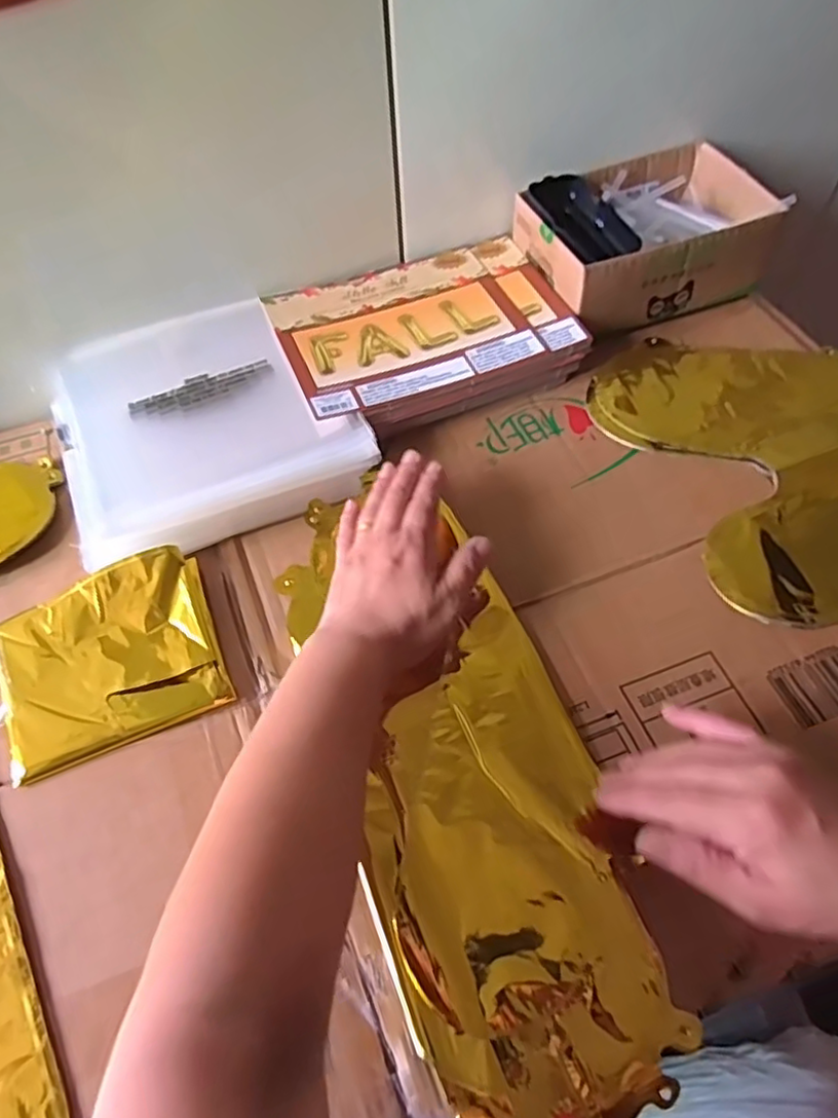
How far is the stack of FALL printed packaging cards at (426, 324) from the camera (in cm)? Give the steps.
Opposite edges: (296, 380), (570, 309)
Actual span ≈ 23.5 cm
Span in the image = √((570 - 296)² + (380 - 309)²) = 283 px
Focal length ≈ 670 px
Depth = focal length × actual span / span in the image = 670 × 23.5 / 283 = 55.6 cm
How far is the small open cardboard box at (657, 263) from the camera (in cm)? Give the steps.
Opposite edges: (542, 272), (790, 197)
Actual span ≈ 21.9 cm
Span in the image = √((790 - 542)² + (272 - 197)²) = 259 px
Depth = focal length × actual span / span in the image = 670 × 21.9 / 259 = 56.7 cm
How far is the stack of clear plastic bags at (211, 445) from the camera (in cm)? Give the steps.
Opposite edges: (74, 519), (370, 428)
Actual span ≈ 24.1 cm
Span in the image = √((370 - 74)² + (519 - 428)²) = 310 px
Depth = focal length × actual span / span in the image = 670 × 24.1 / 310 = 52.1 cm
